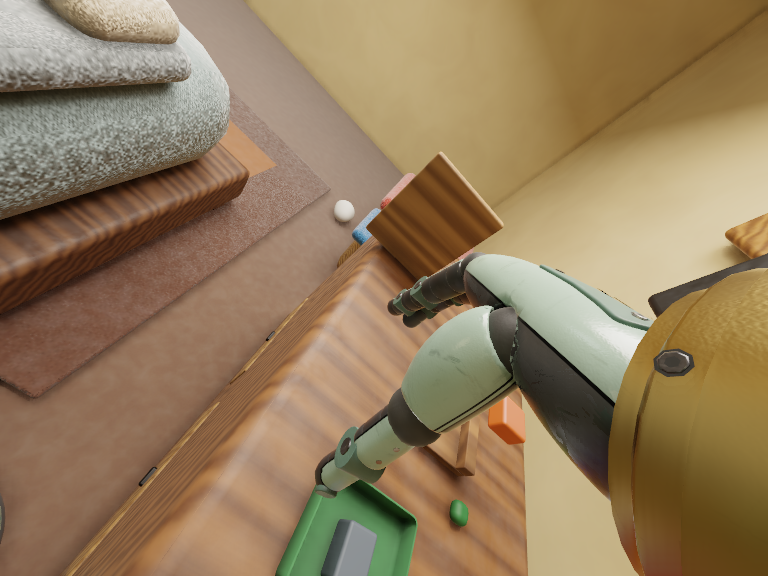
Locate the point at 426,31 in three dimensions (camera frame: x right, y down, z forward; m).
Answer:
(0.331, -2.000, 2.237)

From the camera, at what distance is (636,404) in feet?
0.134

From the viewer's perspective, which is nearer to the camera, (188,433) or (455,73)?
(188,433)

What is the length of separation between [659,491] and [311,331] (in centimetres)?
43.4

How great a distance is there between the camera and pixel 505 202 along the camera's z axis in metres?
2.712

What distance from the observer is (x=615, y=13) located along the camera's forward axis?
1876 mm

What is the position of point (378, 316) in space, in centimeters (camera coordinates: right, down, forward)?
(-1.0, 5.3, 52.9)

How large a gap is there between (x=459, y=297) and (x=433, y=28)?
9.505ft

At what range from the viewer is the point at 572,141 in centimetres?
233.9

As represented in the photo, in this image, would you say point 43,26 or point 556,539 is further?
point 556,539

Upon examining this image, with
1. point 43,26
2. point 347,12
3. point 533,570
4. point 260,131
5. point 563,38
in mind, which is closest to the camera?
point 43,26

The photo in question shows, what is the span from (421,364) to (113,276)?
1307 mm

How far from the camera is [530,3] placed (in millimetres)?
1973

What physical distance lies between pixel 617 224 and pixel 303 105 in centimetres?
234.1

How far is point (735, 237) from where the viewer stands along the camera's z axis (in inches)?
32.56

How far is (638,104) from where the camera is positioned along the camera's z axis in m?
2.063

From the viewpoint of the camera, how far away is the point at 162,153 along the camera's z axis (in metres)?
0.840

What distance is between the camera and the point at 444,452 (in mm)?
459

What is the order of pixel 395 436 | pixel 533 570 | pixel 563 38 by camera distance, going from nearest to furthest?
pixel 395 436, pixel 533 570, pixel 563 38

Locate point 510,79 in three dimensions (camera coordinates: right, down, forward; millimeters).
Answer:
(988, -1629, 2240)

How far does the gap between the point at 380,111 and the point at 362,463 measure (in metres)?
3.092

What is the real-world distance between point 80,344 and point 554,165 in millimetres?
3093

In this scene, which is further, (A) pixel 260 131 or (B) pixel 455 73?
(B) pixel 455 73
